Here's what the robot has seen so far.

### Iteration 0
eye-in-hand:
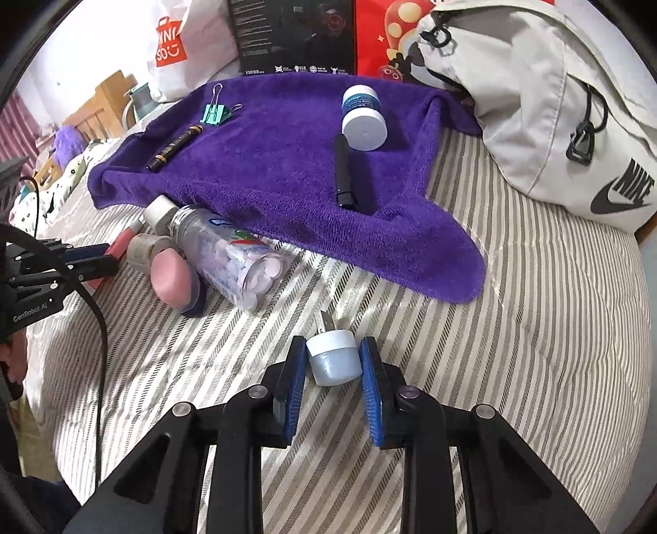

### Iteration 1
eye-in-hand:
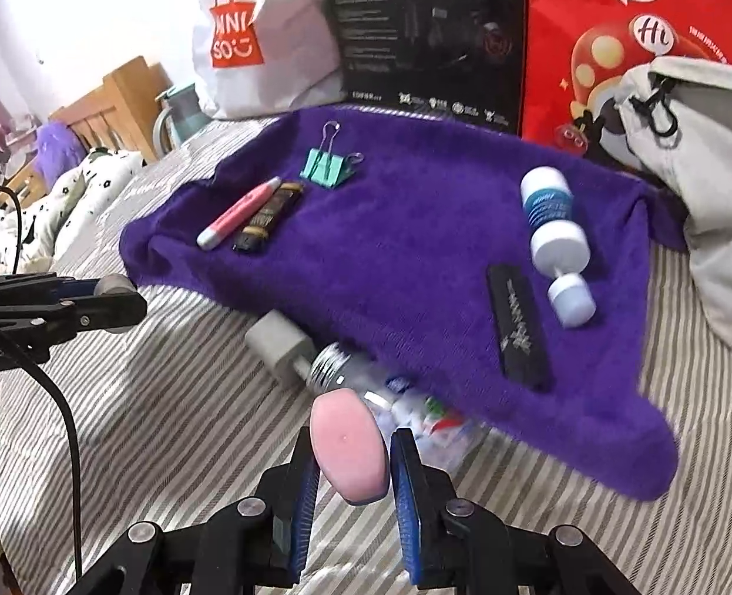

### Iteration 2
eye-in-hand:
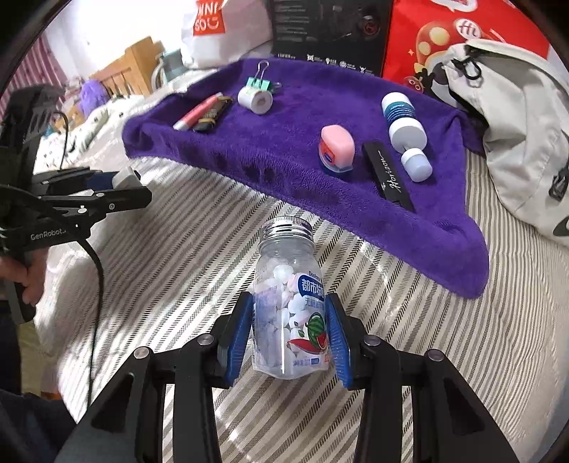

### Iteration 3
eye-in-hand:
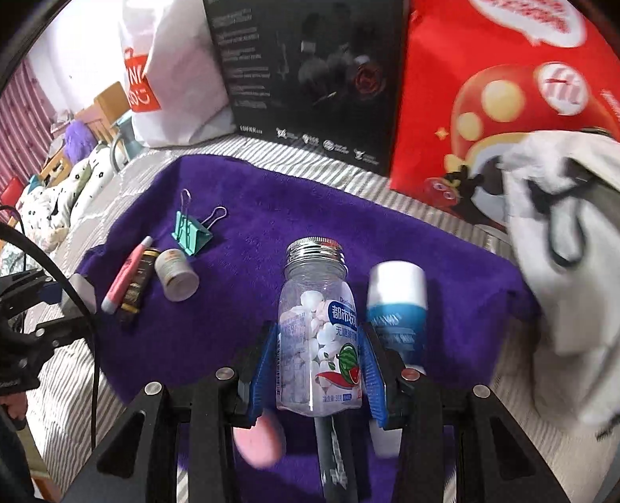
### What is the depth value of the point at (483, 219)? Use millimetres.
167 mm.

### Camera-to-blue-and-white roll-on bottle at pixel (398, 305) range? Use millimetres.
122 mm.

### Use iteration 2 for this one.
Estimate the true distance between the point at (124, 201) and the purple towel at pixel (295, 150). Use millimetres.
That's roughly 154 mm.

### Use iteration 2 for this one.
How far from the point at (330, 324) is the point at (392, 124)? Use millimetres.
It comes to 179 mm.

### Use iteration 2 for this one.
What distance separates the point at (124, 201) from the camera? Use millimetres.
That's 134 mm.

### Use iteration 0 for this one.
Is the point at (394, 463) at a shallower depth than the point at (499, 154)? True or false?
true

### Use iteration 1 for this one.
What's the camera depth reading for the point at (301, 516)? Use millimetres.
Roughly 70 mm from the viewpoint.

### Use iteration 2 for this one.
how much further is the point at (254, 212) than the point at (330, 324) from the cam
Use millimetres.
Depth difference is 66 mm.

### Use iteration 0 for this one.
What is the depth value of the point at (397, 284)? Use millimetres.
Depth: 140 mm.

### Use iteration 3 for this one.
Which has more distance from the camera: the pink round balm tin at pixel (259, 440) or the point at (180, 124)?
My answer is the point at (180, 124).

